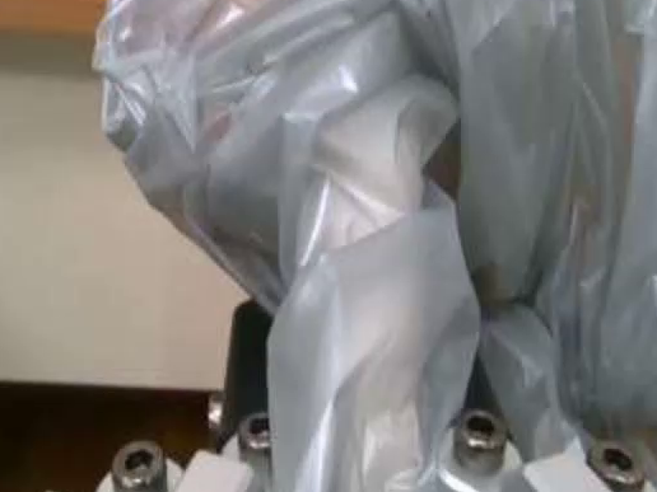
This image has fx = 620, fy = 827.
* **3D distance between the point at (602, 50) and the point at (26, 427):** 0.57 metres
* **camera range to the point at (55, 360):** 0.28 metres
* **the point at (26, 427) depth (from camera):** 0.56 metres
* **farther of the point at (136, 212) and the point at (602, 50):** the point at (136, 212)
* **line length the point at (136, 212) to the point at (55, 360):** 0.07 metres
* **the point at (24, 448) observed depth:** 0.54 metres
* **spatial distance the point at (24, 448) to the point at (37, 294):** 0.34 metres
